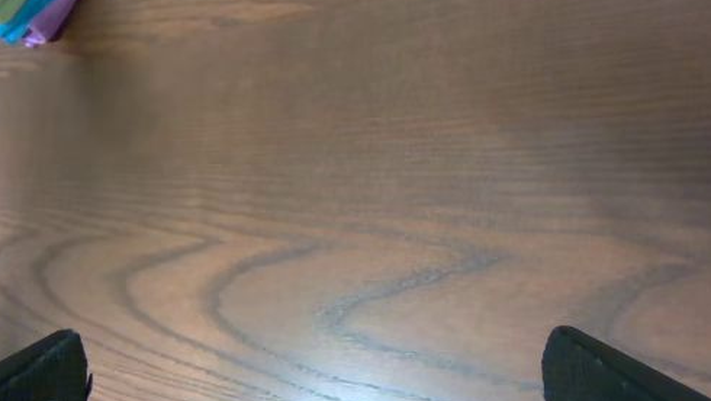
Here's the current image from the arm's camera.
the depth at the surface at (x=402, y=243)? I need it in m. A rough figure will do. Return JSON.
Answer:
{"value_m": 0.29}
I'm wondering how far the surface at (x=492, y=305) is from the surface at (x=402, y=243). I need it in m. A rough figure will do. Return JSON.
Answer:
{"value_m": 0.06}
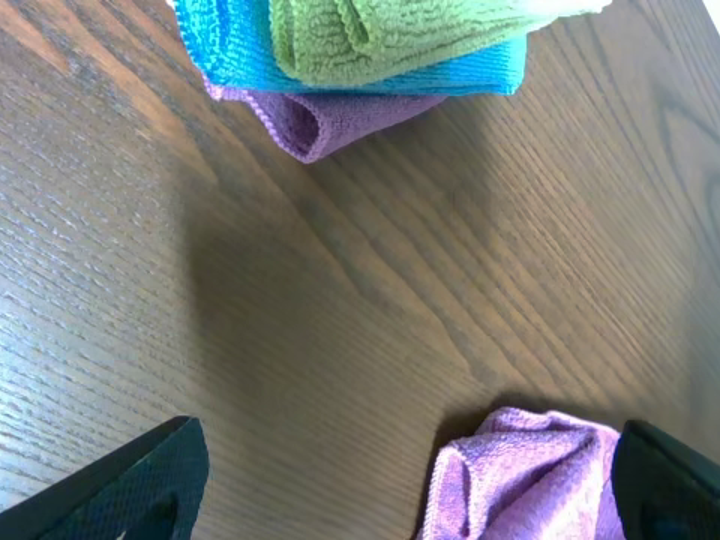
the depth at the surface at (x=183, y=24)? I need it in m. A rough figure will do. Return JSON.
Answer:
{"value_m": 0.15}
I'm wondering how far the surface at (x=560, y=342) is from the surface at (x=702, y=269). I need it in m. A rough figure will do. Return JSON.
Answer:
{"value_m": 0.18}
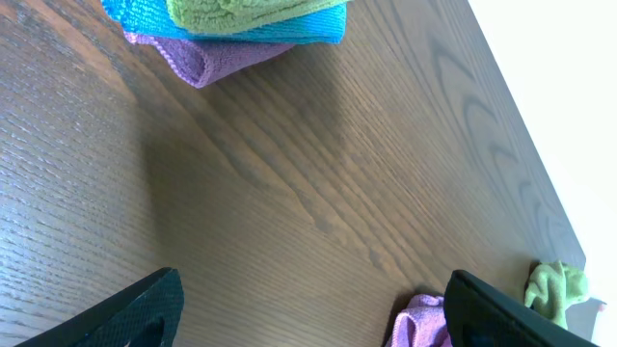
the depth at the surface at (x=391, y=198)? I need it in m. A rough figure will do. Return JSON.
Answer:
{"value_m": 0.33}
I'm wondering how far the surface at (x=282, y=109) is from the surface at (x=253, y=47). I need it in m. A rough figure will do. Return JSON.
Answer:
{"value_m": 0.06}
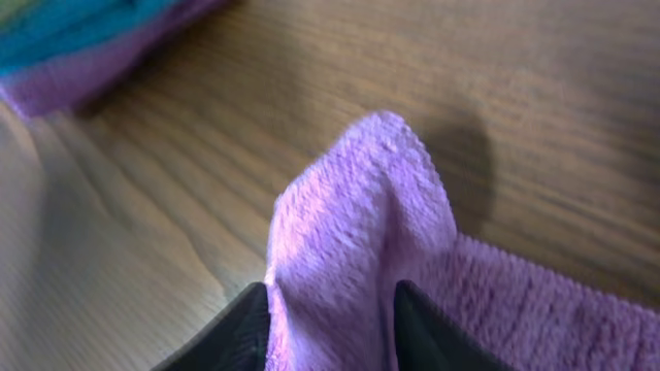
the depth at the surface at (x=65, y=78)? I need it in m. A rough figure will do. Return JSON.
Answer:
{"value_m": 0.17}
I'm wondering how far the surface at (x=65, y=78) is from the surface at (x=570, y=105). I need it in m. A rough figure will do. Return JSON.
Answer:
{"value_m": 0.23}
